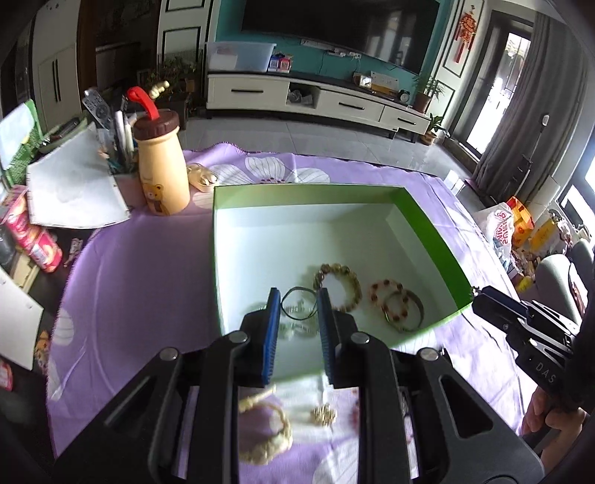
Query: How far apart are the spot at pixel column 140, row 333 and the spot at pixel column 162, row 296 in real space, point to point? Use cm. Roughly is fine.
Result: 5 centimetres.
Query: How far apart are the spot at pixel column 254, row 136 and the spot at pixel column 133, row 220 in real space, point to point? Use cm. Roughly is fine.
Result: 133 centimetres.
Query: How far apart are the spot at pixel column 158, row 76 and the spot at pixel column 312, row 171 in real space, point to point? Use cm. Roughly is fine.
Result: 165 centimetres.
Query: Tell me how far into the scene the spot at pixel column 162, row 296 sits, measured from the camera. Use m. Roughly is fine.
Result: 0.22 metres.
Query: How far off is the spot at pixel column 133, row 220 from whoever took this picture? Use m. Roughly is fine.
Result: 0.27 metres.
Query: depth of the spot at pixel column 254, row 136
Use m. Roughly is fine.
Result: 1.43 metres.
